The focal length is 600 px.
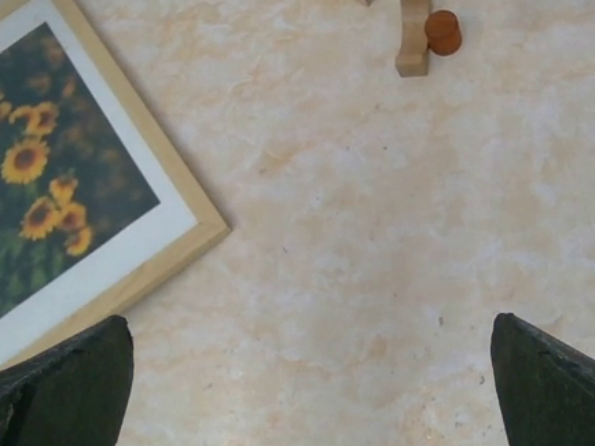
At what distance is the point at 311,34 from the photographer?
0.602 m

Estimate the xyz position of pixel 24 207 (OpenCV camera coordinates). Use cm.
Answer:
(-29.4, -1.6, 65.5)

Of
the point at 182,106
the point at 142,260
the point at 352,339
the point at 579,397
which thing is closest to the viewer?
the point at 579,397

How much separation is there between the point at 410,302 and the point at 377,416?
9.9 cm

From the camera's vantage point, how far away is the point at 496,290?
1.556ft

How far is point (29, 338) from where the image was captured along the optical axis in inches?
24.08

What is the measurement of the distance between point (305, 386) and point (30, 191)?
37.3cm

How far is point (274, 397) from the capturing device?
0.522 meters

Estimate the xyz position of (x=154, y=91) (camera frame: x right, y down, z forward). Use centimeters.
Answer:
(-15.5, -14.3, 66.1)

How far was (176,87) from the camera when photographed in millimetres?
650

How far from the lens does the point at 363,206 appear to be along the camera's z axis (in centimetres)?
53.6

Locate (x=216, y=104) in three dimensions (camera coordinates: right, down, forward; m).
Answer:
(-0.083, -0.122, 0.624)

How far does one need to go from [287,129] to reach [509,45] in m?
0.217

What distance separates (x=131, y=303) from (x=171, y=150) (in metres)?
0.160

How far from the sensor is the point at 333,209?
546mm

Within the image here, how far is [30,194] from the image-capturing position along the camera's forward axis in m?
0.657

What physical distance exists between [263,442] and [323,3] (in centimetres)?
42.8

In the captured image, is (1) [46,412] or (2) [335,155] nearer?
(1) [46,412]

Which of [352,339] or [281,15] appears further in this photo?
[281,15]

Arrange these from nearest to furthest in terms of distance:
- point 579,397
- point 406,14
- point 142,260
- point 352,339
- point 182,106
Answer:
point 579,397, point 352,339, point 406,14, point 142,260, point 182,106

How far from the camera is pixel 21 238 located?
64.6 cm

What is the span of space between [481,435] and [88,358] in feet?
1.329

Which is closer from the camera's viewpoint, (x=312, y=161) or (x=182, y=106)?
(x=312, y=161)
